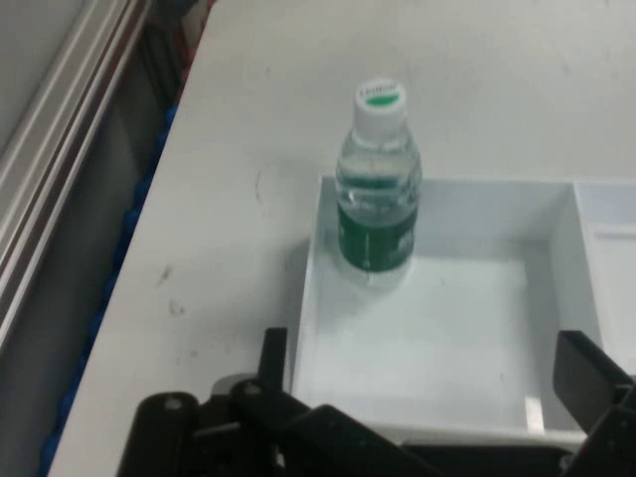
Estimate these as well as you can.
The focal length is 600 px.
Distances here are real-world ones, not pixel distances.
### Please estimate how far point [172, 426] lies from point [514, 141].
roughly 21.3 inches

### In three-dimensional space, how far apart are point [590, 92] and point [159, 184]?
roughly 17.6 inches

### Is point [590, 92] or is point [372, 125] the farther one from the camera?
point [590, 92]

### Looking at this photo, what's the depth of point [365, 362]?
roughly 18.3 inches

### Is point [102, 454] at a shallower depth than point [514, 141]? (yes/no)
yes

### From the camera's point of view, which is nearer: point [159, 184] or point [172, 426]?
point [172, 426]

